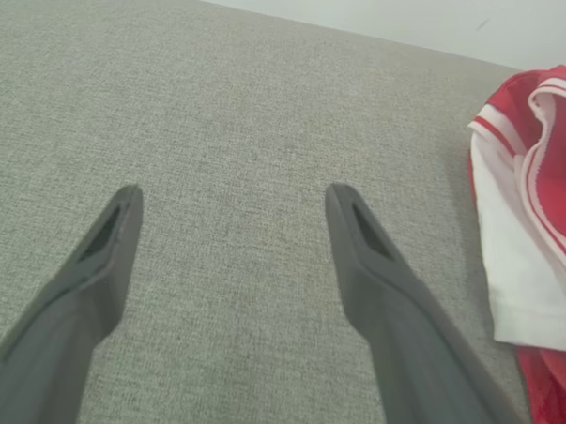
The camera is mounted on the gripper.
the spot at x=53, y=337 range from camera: 6.9 centimeters.
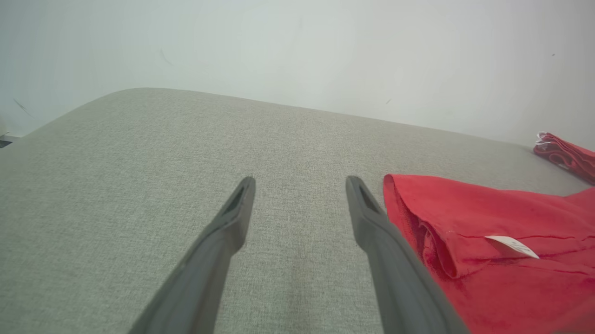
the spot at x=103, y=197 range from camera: 19.9 centimeters.
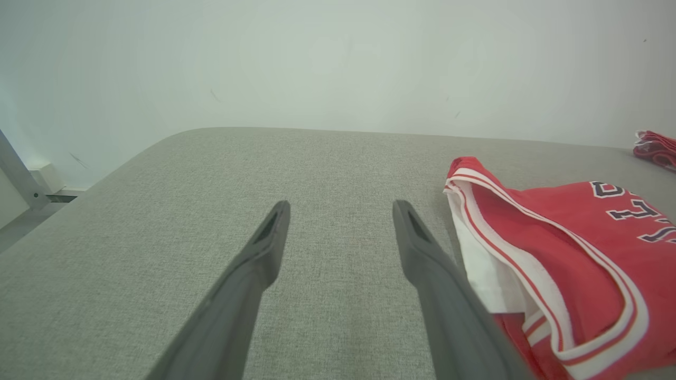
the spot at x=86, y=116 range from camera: 64.5 centimeters.
